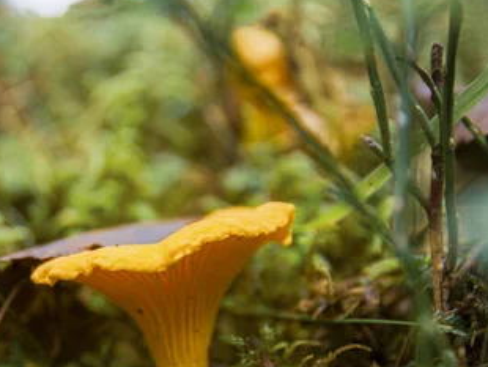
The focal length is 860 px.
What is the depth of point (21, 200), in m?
0.26
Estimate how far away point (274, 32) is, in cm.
26.9
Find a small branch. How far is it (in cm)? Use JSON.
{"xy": [435, 191], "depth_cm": 15.4}
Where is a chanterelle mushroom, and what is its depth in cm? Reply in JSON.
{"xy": [180, 314], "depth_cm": 17.6}
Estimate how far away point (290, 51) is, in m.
0.27
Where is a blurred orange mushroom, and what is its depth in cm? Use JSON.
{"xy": [290, 92], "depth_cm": 26.0}
